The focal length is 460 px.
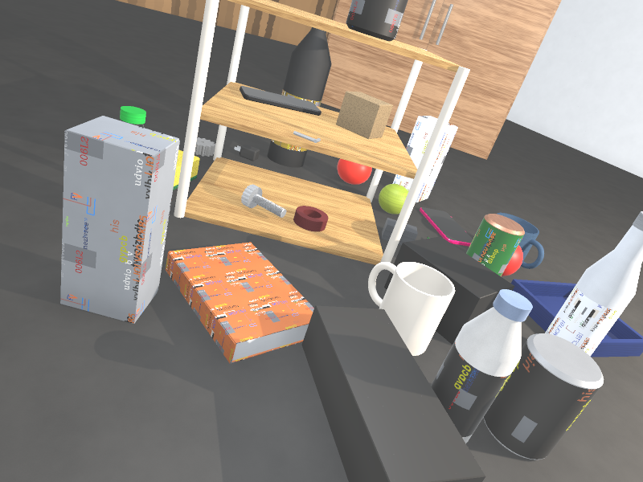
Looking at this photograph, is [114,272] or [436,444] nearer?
[436,444]

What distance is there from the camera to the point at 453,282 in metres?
0.591

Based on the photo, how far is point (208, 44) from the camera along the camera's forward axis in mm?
581

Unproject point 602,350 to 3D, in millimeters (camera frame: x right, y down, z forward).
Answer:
(417, 163, 676)

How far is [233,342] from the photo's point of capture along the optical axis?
453 mm

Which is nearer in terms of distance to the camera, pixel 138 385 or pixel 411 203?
pixel 138 385

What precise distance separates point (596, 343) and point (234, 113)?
23.12 inches

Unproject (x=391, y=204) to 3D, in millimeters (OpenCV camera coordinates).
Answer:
(143, -74, 925)

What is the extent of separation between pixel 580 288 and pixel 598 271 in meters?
0.031

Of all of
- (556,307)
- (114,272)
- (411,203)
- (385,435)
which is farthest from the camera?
(556,307)

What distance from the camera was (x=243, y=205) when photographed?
30.51 inches

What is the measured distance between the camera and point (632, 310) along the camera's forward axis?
87.4cm

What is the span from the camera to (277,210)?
743 mm

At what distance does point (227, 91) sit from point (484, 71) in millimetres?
1166

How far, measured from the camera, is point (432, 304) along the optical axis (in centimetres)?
52.0

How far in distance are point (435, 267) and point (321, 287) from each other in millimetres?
158

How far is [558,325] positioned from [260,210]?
480mm

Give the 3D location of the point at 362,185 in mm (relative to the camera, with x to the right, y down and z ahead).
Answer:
(95, -129, 1064)

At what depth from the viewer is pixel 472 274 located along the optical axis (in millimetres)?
619

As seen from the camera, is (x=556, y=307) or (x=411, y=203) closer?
(x=411, y=203)

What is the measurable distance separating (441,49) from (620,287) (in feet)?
4.287

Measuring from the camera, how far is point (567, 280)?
0.911m

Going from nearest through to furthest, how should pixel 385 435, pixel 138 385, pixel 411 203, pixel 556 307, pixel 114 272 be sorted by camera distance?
pixel 385 435 → pixel 138 385 → pixel 114 272 → pixel 411 203 → pixel 556 307
